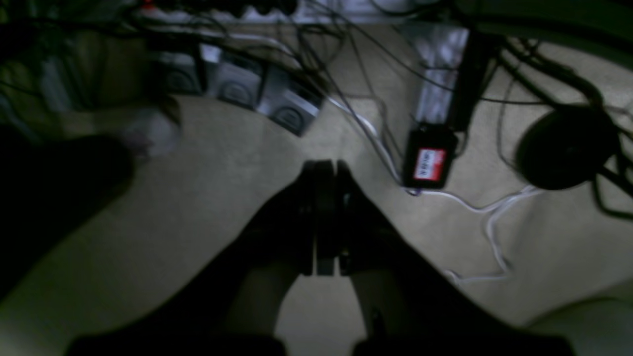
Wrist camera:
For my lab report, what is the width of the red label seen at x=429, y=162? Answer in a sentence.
I'd say 6.1 centimeters.

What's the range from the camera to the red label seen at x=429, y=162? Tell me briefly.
Roughly 59.4 centimeters.

